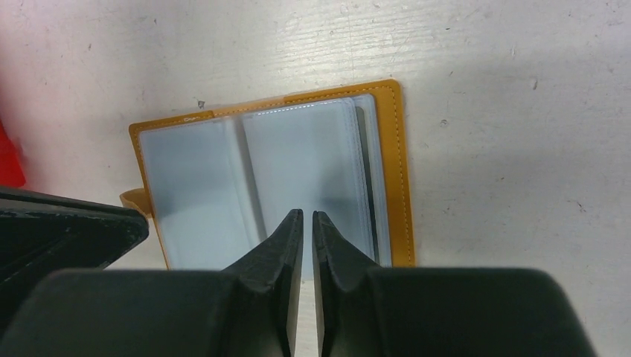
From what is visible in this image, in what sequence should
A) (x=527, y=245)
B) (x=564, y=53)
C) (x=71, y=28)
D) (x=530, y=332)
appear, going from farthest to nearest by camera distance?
(x=71, y=28) → (x=527, y=245) → (x=564, y=53) → (x=530, y=332)

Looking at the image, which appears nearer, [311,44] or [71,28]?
[311,44]

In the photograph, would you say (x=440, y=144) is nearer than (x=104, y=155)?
Yes

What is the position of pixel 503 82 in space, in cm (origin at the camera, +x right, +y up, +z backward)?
(8.2, 4.1, -13.7)

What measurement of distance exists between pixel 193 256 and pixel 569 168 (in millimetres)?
217

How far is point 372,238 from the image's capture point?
0.176 metres

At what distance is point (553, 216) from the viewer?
146 mm

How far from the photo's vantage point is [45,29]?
8.16 inches

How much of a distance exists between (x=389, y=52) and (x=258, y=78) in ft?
0.225

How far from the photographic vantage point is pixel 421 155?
157 millimetres

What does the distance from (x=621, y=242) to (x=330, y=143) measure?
0.137 m

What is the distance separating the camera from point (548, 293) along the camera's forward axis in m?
0.033

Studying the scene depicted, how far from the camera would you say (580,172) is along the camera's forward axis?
0.451 feet

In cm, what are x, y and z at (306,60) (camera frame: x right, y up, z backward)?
(-0.3, 5.9, -16.1)

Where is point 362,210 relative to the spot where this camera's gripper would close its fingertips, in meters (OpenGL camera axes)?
(0.029, 0.001, -0.023)

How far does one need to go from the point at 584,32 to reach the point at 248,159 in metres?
0.162

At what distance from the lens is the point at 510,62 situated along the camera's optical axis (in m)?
0.134

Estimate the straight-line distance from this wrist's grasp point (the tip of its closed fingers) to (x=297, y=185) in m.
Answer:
0.035

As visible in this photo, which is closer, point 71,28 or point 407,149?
point 407,149

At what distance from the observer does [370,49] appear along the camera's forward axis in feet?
0.493

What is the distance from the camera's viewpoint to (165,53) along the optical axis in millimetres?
185

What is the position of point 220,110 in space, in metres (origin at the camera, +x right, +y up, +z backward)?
(-0.053, 0.039, -0.184)

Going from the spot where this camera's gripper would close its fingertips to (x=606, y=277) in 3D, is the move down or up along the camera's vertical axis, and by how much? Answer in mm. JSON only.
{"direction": "down", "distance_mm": 27}

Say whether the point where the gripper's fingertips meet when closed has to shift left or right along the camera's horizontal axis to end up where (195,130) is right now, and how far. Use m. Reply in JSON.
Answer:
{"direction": "left", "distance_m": 0.067}

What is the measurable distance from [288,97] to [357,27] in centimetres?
4.8

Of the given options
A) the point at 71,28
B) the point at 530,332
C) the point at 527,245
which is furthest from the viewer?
the point at 71,28

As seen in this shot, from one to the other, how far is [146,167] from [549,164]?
227 millimetres
